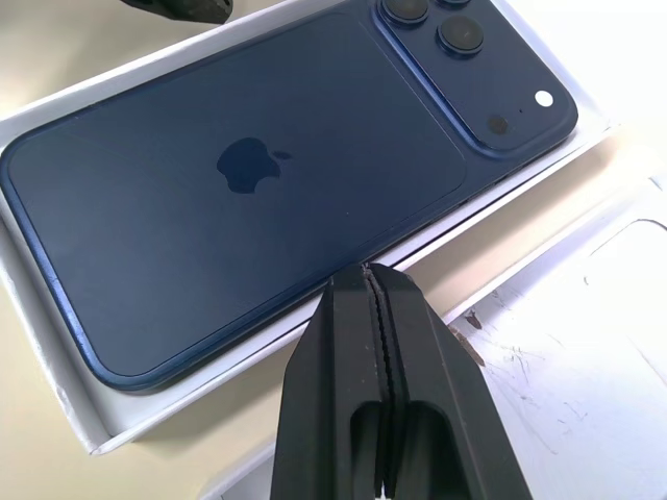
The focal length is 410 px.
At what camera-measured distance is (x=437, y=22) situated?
0.433ft

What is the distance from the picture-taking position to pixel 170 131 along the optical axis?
11.0 cm

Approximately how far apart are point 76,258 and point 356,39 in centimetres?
10.2

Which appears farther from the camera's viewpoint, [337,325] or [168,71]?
[168,71]

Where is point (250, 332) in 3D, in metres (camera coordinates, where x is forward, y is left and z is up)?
(0.101, 0.019, -0.020)

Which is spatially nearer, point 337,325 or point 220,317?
point 337,325

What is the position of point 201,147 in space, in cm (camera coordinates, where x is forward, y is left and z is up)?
(11.0, 3.4, 2.7)

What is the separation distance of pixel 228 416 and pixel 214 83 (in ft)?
0.302

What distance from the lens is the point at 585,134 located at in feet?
0.449

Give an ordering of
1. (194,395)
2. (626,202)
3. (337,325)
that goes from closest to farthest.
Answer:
(337,325) → (194,395) → (626,202)

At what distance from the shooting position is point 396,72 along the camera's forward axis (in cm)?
12.5

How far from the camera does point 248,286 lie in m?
0.100

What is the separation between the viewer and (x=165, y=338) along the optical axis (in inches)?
3.74

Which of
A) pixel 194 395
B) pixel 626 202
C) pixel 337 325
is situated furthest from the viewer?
pixel 626 202

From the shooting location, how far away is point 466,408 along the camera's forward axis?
59mm

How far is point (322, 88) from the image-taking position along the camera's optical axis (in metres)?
0.120

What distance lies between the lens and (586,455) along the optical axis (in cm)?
11.0

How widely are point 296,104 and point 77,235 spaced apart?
0.220 feet

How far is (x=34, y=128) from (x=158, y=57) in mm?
38

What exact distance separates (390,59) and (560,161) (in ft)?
0.205

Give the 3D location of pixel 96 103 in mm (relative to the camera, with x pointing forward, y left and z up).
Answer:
(111, 63, 40)

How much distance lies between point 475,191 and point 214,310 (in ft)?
0.256
